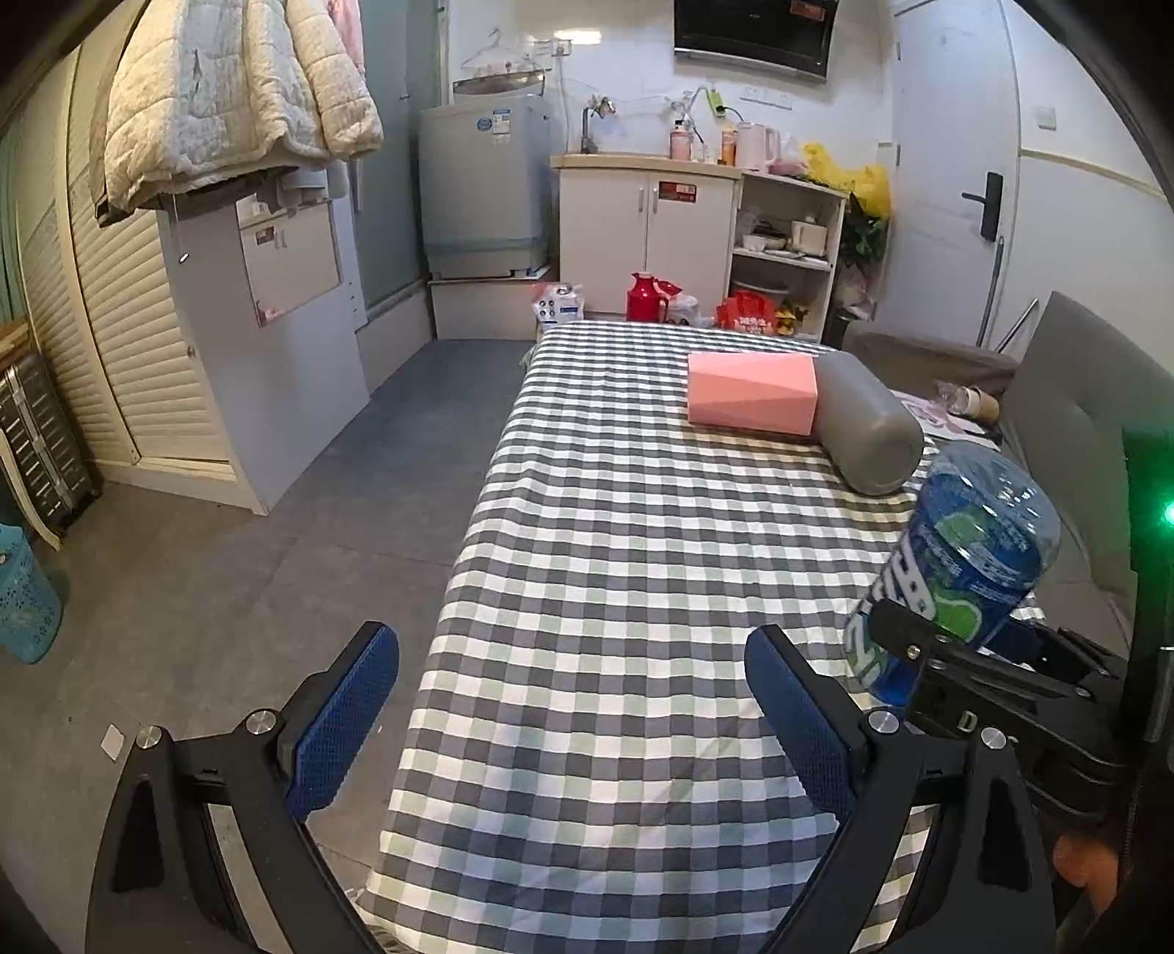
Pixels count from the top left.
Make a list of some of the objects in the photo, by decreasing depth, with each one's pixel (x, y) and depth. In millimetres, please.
- white cabinet: [806, 282]; 1714 mm
- white cabinet: [675, 226]; 1535 mm
- red thermos: [646, 303]; 1444 mm
- washing machine: [486, 173]; 1405 mm
- pink electric kettle: [758, 146]; 1334 mm
- yellow plastic bag: [869, 183]; 1264 mm
- white cabinet: [290, 261]; 928 mm
- pink box: [778, 393]; 292 mm
- gray cylinder: [876, 444]; 244 mm

